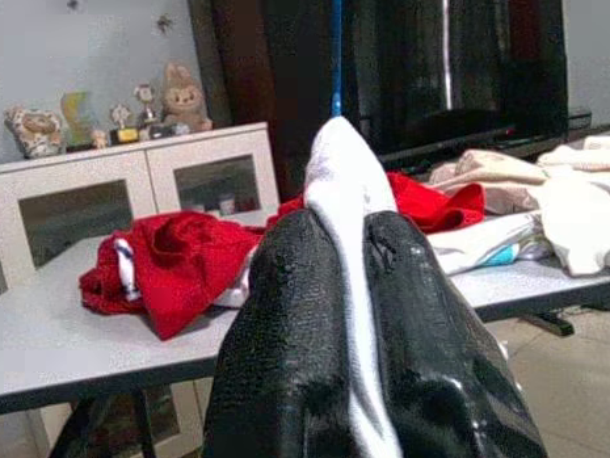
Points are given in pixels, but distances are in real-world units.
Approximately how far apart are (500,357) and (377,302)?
1.7 cm

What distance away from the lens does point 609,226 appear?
51.2 centimetres

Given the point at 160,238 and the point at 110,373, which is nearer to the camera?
the point at 110,373

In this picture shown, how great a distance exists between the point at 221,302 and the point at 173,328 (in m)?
0.069

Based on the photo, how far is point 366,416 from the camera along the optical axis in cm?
6.3

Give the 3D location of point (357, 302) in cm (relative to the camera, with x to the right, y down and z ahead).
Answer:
(0.7, 1.0, 7.1)

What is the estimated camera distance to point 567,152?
2.740ft

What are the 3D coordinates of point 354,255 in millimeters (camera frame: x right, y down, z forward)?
(7, 4, 77)

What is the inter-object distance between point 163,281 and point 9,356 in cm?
15.7

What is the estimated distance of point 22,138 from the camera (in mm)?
1515

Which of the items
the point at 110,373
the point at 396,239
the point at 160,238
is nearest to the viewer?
the point at 396,239

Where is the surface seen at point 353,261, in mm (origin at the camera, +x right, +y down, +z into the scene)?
(7, 5, 76)

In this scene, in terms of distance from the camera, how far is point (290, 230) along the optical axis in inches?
3.04

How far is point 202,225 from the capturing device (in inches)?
29.33

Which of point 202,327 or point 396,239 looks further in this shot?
point 202,327

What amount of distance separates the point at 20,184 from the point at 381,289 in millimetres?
1303

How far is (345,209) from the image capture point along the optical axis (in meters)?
0.083

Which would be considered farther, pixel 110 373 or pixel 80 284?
pixel 80 284

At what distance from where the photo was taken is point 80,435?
1.929 feet

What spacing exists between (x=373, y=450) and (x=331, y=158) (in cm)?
5.4

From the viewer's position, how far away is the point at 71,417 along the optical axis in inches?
23.49

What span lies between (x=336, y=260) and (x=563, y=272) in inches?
19.74

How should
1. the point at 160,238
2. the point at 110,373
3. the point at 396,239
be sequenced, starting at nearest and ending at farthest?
1. the point at 396,239
2. the point at 110,373
3. the point at 160,238
